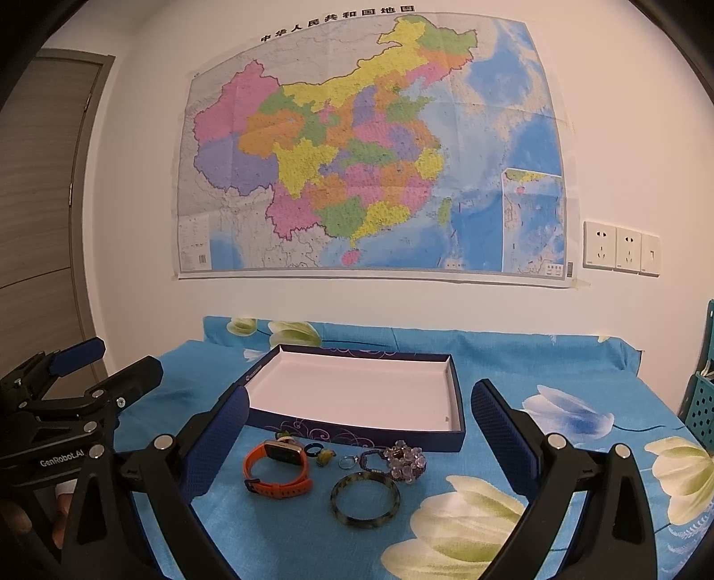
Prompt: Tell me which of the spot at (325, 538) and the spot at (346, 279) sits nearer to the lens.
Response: The spot at (325, 538) is nearer the lens.

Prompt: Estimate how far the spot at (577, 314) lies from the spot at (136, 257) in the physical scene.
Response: roughly 122.2 cm

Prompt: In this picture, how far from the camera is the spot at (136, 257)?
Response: About 68.6 cm from the camera.

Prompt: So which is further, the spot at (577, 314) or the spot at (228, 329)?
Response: The spot at (228, 329).

